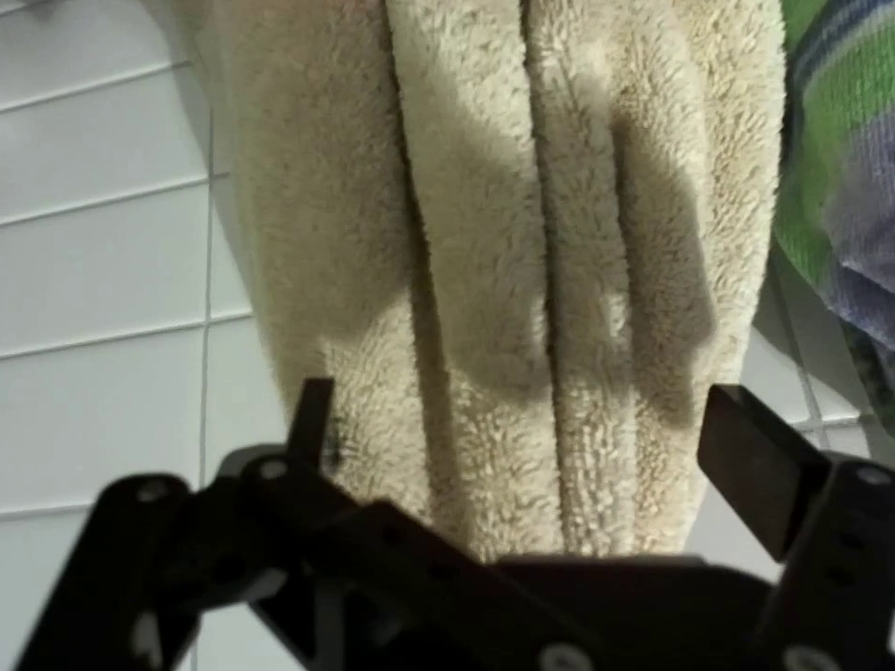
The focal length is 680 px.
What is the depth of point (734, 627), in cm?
8.4
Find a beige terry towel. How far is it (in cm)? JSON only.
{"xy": [505, 152], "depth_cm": 15.5}
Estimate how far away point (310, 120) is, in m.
0.17
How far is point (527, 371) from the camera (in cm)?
15.1
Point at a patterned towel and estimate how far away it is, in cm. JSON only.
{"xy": [883, 229], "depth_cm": 16.3}
